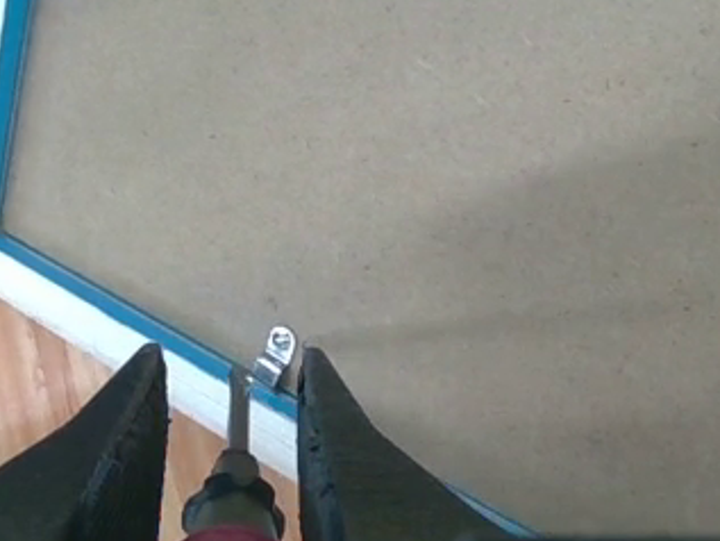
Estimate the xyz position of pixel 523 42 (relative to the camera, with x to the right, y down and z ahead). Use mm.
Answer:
(34, -49, 212)

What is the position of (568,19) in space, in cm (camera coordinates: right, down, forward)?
(4.3, -5.2, 20.6)

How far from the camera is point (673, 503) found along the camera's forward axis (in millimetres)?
207

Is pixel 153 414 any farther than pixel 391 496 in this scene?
Yes

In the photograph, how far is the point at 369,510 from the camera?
8.5cm

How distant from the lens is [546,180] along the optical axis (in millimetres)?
212

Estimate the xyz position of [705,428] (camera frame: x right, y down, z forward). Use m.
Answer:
(0.068, 0.031, 0.202)

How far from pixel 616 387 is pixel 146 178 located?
0.138 metres

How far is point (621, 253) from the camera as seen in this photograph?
0.678ft

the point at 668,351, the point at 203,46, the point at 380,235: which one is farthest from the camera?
the point at 203,46

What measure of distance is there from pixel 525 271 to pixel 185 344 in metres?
0.098

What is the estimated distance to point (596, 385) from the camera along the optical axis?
0.699ft

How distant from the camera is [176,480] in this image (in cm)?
28.3

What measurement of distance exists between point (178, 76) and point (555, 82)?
105 millimetres

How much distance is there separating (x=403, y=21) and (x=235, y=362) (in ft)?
0.321

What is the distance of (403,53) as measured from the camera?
227 millimetres

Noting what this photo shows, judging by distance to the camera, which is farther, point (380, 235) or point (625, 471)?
point (380, 235)

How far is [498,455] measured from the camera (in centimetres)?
22.6

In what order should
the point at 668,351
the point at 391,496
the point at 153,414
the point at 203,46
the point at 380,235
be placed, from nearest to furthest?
1. the point at 391,496
2. the point at 153,414
3. the point at 668,351
4. the point at 380,235
5. the point at 203,46

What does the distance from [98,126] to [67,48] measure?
0.085 feet

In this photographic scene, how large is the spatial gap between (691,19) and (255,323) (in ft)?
0.420

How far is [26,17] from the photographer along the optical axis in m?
0.286
